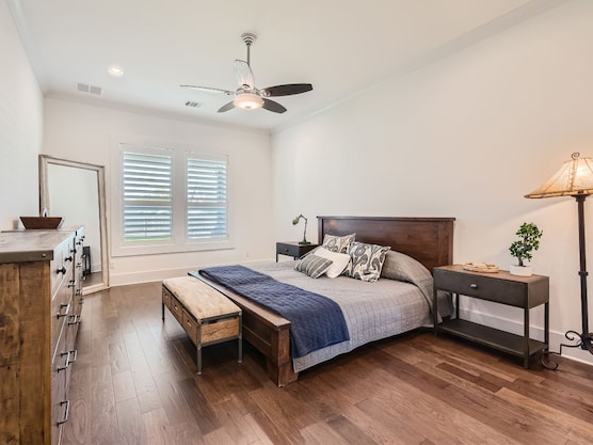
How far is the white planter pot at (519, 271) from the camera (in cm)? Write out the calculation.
Endpoints: (509, 270), (532, 271)
Real span: about 20.1 cm
Apparent span = sqrt((532 - 509)^2 + (271 - 270)^2) = 23 px
Focal length: about 300 px
Depth = focal length * real span / apparent span = 300 * 20.1 / 23 = 262.2 cm
